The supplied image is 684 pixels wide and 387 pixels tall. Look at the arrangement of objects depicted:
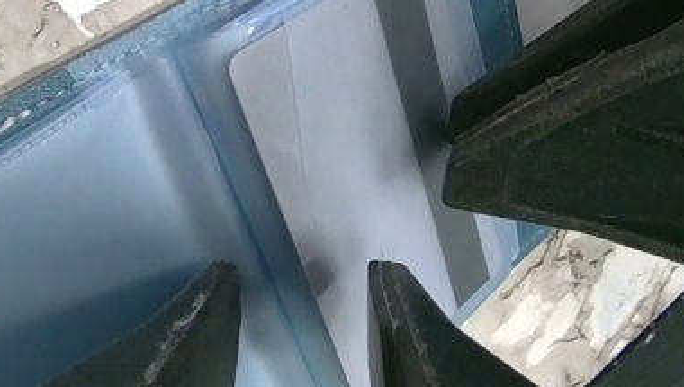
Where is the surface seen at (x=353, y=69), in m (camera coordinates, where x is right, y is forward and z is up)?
(0.002, 0.153, 0.024)

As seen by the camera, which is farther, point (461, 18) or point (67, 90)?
point (461, 18)

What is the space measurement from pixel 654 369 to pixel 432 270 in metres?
0.16

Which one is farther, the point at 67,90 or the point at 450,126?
the point at 450,126

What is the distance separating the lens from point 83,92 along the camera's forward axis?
0.406ft

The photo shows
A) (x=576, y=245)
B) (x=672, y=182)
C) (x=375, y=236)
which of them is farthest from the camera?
(x=576, y=245)

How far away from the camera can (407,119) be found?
0.17 meters

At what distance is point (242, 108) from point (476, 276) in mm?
83

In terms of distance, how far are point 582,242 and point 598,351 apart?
49 mm

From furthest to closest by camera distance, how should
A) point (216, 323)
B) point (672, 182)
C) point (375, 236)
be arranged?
point (375, 236) > point (672, 182) > point (216, 323)

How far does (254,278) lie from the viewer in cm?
15.2

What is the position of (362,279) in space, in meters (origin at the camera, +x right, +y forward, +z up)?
(0.004, 0.167, -0.018)

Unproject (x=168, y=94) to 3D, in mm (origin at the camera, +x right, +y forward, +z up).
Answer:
(-29, 132, 17)

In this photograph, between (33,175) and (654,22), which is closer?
(33,175)

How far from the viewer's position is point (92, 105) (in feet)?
0.41

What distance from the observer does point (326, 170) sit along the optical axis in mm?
154

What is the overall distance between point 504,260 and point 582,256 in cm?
5.5

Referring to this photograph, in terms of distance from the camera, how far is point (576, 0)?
0.679 ft

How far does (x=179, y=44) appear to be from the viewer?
132 mm

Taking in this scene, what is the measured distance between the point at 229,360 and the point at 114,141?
0.04 meters

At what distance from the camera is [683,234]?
0.479 ft

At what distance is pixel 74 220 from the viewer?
0.13 m

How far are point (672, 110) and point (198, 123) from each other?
82 millimetres
